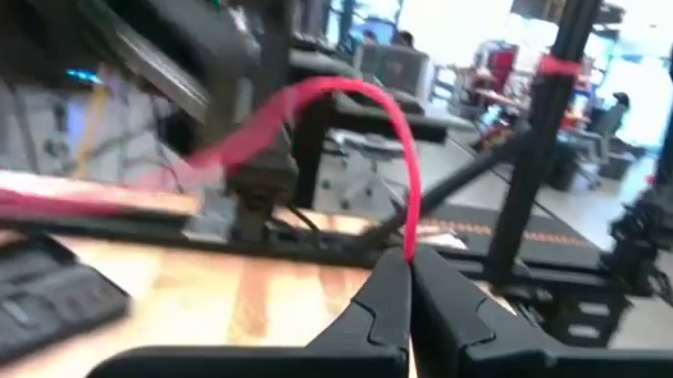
Work out how far the spot at pixel (589, 230) is from the spot at pixel (226, 200). Report lengths in cm.
=> 338.6
Find the difference in distance from the camera, the spot at pixel (421, 110) versus the spot at pixel (282, 312). Report lengths in cm.
=> 52.4
Could you estimate how far the spot at pixel (226, 200) is from the camera in cm?
=> 65.9
depth from camera for the spot at pixel (474, 262)
Report lengths in cm.
=> 63.5
Depth to the spot at pixel (589, 230), please. Report lengths in cm.
=> 320.2
dist the spot at pixel (22, 355) to the spot at pixel (474, 262) in cm?
=> 55.1
